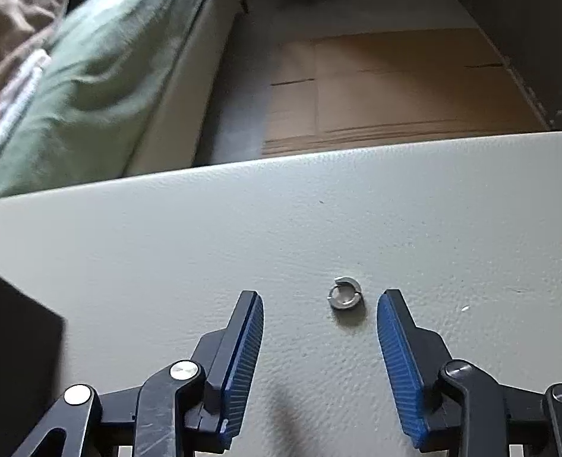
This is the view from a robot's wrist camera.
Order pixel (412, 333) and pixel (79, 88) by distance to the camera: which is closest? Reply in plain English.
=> Pixel (412, 333), by the look of it.
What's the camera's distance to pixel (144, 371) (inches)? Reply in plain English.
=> Depth: 5.5 in.
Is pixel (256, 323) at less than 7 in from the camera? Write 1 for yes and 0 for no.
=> 1
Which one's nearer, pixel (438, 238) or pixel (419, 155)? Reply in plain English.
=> Closer: pixel (438, 238)
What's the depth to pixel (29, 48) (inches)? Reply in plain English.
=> Roughly 14.8 in.
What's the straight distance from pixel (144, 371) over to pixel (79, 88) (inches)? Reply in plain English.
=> That's roughly 14.7 in.
